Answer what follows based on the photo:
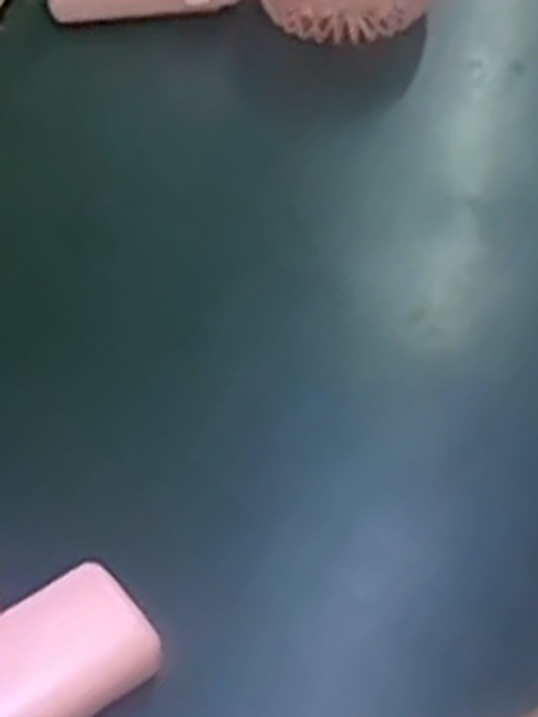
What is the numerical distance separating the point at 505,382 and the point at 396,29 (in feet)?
0.62

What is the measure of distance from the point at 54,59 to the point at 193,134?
0.08 metres

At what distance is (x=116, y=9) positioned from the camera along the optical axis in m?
0.61

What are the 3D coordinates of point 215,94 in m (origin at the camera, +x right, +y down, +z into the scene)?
(-0.025, -0.119, 0.590)

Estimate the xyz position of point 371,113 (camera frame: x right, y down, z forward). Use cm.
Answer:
(4.5, -10.9, 58.8)

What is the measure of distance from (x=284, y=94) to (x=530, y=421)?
0.19 metres

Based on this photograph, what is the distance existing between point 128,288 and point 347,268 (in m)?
0.09

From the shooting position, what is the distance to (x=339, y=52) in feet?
2.00

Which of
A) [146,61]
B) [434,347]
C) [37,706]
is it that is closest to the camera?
[37,706]

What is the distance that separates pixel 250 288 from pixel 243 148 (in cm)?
7.3

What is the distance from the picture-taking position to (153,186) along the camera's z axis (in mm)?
556

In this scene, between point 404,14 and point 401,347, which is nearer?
point 401,347

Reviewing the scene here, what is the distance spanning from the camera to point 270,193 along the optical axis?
1.833ft

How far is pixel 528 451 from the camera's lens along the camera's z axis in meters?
0.50

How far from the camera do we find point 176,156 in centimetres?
56.7

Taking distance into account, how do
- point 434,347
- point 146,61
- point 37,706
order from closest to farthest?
1. point 37,706
2. point 434,347
3. point 146,61

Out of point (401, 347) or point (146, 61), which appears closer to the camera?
point (401, 347)

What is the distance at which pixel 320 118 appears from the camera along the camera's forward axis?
0.59m

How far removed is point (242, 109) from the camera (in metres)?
0.58

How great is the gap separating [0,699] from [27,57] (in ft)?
1.05

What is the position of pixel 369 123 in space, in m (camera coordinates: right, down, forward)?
(0.044, -0.104, 0.584)

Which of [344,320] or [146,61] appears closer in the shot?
[344,320]

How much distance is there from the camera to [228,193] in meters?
0.56
